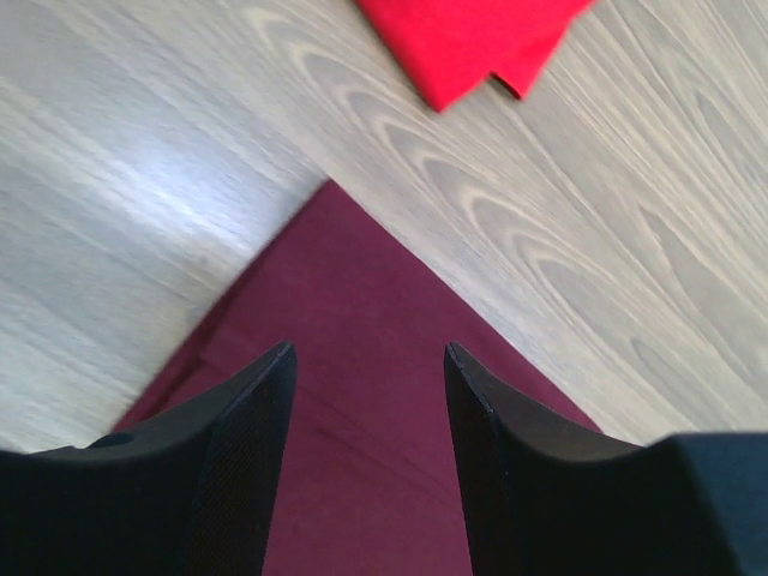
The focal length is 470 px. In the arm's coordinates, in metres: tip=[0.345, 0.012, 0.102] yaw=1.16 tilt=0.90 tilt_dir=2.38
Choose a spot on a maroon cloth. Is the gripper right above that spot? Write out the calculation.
Maroon cloth: at (369, 504)
Going straight down, the gripper lands at: (307, 326)
Offset right in the image ≈ 0.032 m
Offset up in the image ≈ -0.095 m
Image right, in the arm's axes = (cos(yaw), sin(yaw)) = (cos(1.16), sin(1.16)) = (0.399, 0.917)
Image up, in the arm's axes = (-sin(yaw), cos(yaw)) = (-0.917, 0.399)
Move = offset right * image right + offset up * image up = 0.032 * (0.399, 0.917) + (-0.095) * (-0.917, 0.399) = (0.100, -0.009) m
Target = tip + move = (0.345, 0.012) + (0.100, -0.009) = (0.445, 0.003) m
Length of the move = sqrt(0.100^2 + (-0.009)^2) = 0.100 m
Lined up (within 0.02 m)? 0.100 >= 0.02, so no
